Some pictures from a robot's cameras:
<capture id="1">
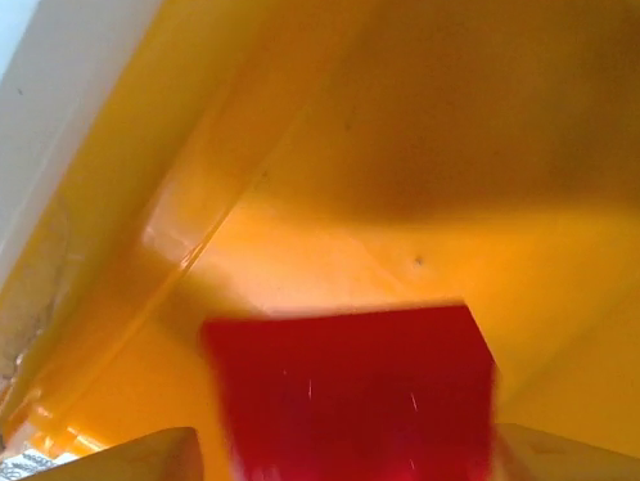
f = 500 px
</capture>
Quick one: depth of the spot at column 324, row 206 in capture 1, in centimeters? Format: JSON {"value_cm": 13}
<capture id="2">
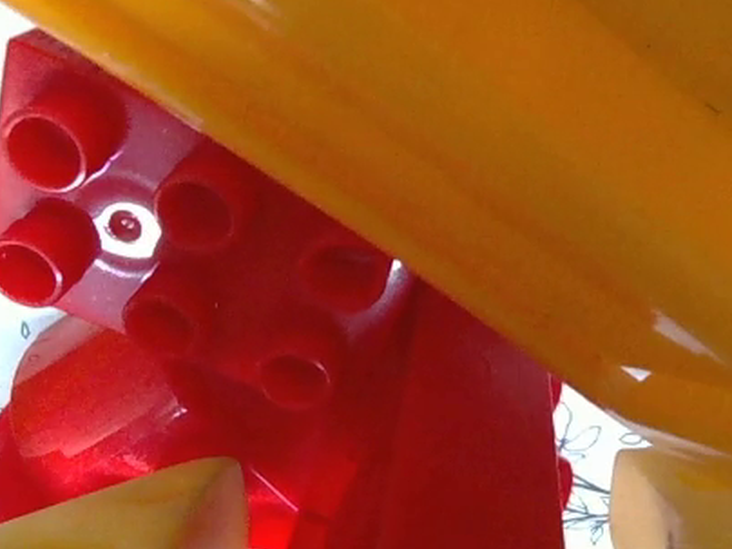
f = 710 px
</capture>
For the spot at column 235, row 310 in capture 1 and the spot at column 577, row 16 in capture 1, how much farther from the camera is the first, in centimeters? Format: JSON {"value_cm": 3}
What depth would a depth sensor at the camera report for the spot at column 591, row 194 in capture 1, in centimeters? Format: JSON {"value_cm": 13}
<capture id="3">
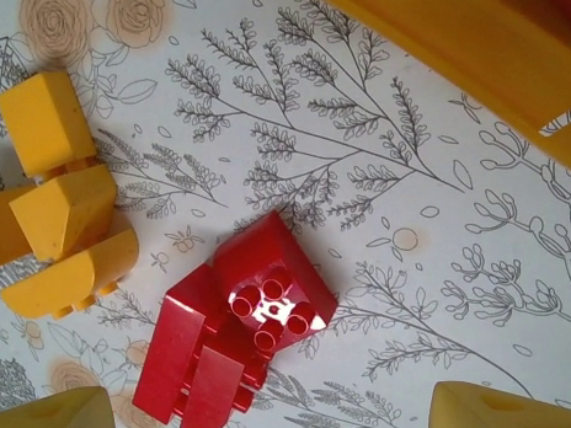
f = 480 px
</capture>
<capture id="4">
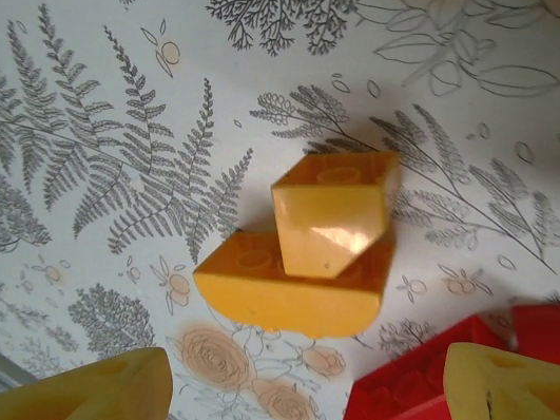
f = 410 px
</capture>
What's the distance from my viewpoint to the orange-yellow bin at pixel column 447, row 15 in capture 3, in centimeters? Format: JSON {"value_cm": 12}
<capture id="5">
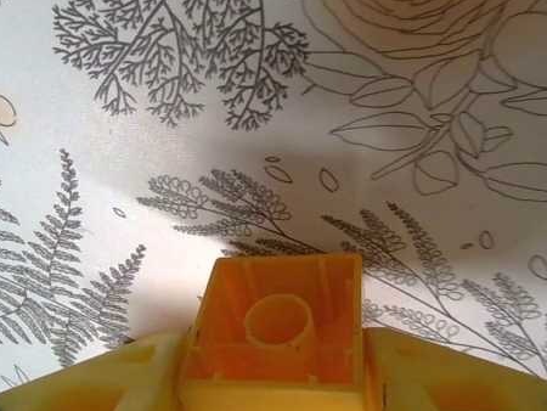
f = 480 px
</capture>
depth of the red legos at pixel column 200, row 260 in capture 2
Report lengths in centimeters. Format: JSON {"value_cm": 8}
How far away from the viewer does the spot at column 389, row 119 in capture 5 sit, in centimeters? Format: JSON {"value_cm": 9}
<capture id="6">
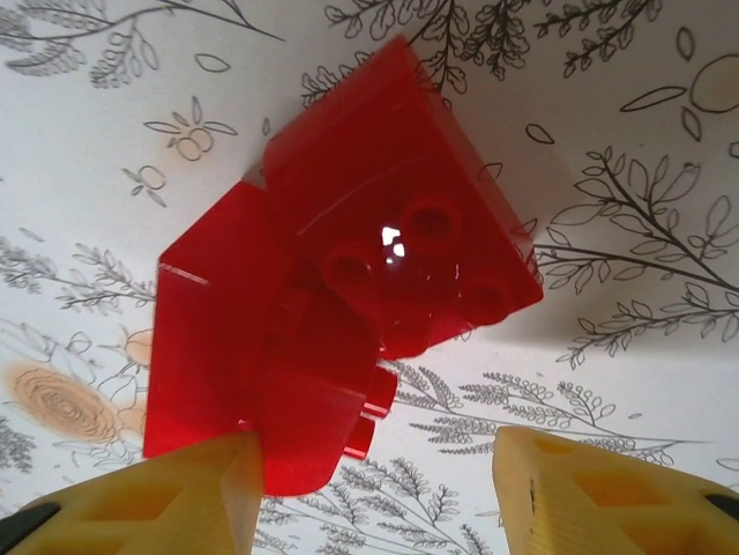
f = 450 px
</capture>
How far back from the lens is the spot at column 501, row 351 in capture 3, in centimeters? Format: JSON {"value_cm": 18}
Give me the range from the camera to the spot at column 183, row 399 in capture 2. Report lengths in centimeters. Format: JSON {"value_cm": 10}
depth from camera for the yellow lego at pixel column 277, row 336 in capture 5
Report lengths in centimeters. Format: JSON {"value_cm": 9}
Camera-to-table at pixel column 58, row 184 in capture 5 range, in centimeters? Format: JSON {"value_cm": 11}
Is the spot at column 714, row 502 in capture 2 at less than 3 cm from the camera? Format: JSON {"value": false}
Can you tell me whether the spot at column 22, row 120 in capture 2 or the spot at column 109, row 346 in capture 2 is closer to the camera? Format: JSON {"value": "spot at column 22, row 120 in capture 2"}
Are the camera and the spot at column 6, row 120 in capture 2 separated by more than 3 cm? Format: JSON {"value": true}
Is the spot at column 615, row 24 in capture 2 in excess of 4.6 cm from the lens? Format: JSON {"value": true}
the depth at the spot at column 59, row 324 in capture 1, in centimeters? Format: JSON {"value_cm": 7}
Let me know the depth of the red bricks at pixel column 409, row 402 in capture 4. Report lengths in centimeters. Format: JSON {"value_cm": 13}
